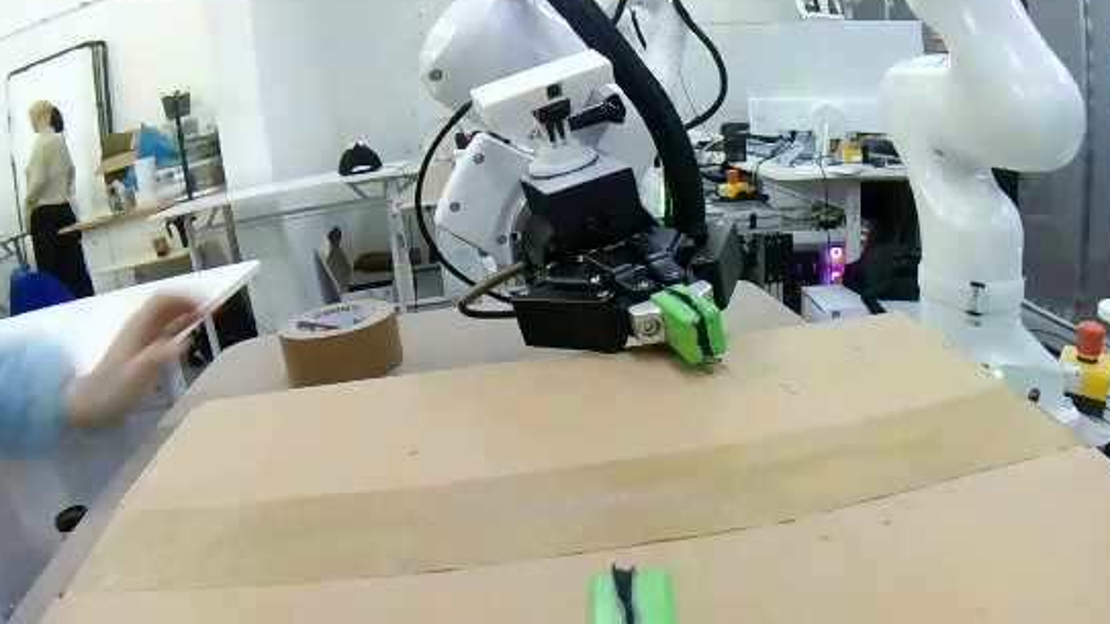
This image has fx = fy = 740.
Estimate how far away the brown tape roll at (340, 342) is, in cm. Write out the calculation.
Actual size ≈ 10.4 cm
Edge pixels: (282, 351), (400, 334)
Apparent size = √((400 − 282)² + (351 − 334)²) = 119 px
Distance = focal length × actual size / apparent size = 740 × 10.4 / 119 = 64.7 cm
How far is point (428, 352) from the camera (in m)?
0.66
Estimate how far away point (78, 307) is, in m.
1.19
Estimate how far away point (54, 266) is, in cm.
377.9
